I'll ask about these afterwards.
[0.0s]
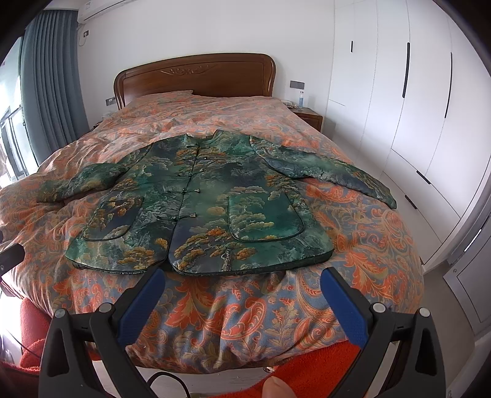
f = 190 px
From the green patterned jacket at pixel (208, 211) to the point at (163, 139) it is 46.6 centimeters.
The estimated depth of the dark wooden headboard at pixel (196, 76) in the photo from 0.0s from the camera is 169.6 centimeters.
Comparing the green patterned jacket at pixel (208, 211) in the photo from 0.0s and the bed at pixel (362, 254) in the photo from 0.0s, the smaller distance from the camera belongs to the bed.
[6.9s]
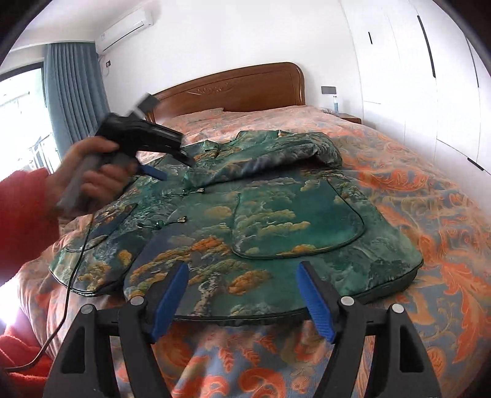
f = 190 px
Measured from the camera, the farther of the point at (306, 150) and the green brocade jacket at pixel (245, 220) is the point at (306, 150).
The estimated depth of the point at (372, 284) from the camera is 10.4 centimeters.
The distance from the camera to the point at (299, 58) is 155.1 centimeters.
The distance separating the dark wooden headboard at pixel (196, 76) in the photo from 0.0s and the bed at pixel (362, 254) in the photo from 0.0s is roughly 225.3 centimeters.
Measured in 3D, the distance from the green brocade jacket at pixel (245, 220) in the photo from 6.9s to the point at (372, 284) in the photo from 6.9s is 14.2 centimeters.
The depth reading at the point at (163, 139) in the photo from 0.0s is 66.1 centimeters.
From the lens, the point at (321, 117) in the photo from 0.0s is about 179.0 centimeters away.
